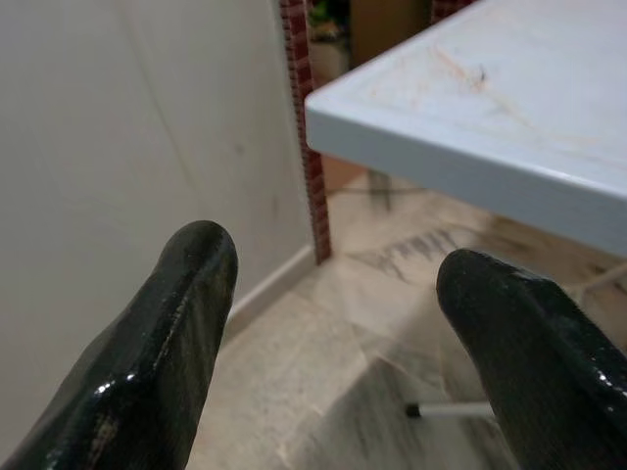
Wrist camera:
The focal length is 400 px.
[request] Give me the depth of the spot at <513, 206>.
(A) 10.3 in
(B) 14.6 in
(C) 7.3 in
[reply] A
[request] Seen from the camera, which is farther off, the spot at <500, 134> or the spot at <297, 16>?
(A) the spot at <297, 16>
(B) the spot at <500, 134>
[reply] A
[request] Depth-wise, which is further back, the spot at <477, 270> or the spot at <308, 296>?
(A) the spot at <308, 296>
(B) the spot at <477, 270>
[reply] A
